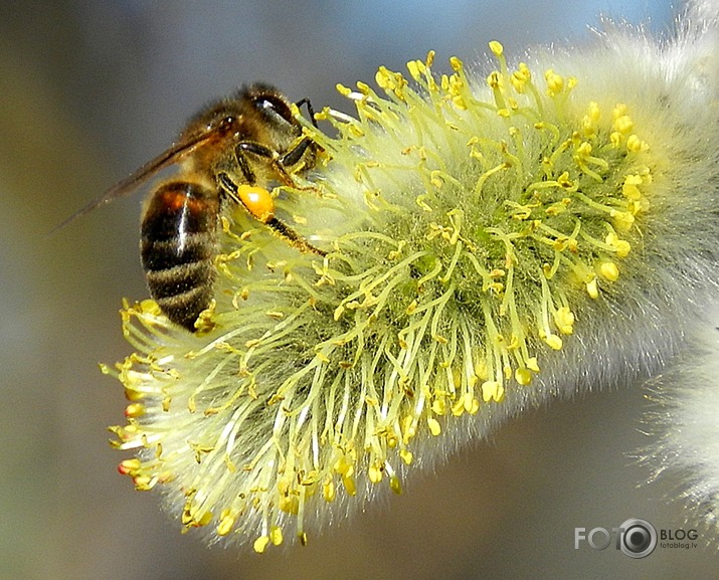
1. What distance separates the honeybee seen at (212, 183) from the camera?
Approx. 0.071 meters.
